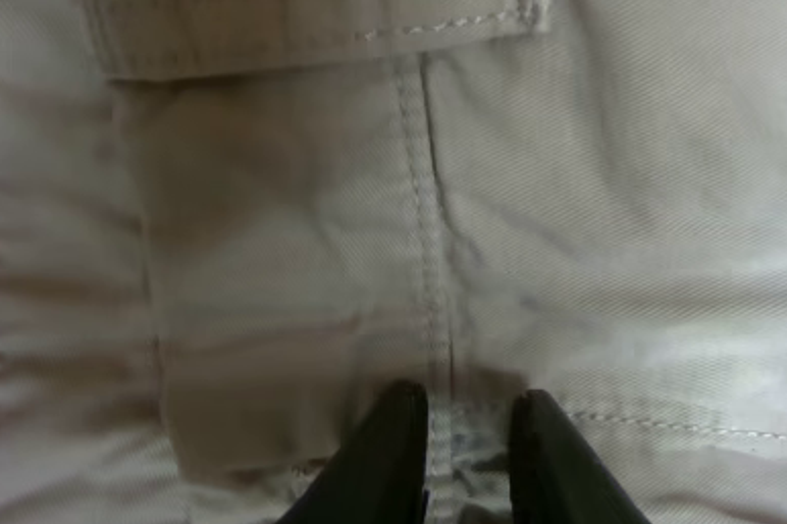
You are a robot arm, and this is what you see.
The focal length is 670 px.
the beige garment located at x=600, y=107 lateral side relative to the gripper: Right
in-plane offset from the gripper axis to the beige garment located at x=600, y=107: Right: 0.018 m, then up: 0.042 m
